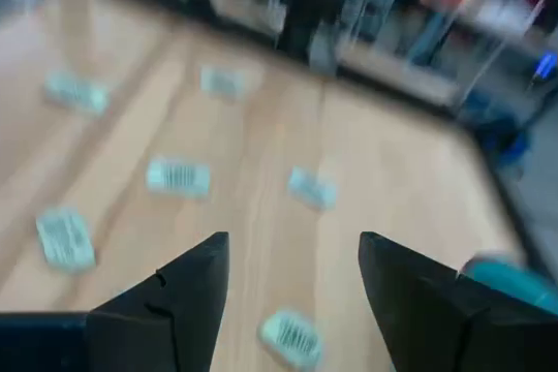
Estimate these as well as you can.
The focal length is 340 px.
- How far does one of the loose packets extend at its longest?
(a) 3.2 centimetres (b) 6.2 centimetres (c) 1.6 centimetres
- b
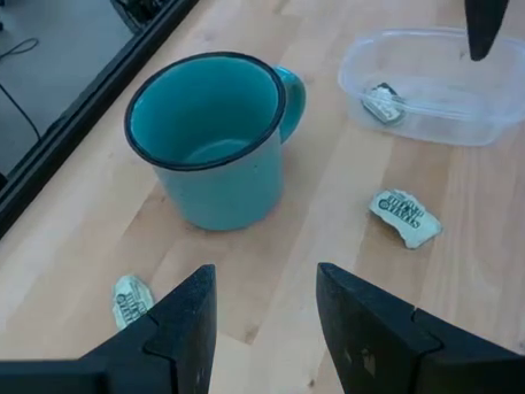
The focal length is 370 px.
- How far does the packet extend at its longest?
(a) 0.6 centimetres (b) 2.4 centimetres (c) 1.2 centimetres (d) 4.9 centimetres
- d
